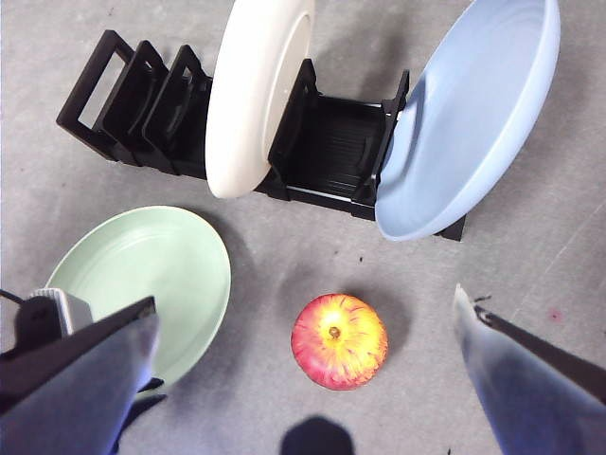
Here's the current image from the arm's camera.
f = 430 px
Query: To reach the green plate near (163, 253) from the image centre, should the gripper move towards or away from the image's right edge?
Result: away from
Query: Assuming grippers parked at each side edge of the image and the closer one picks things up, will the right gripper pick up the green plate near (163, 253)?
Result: no
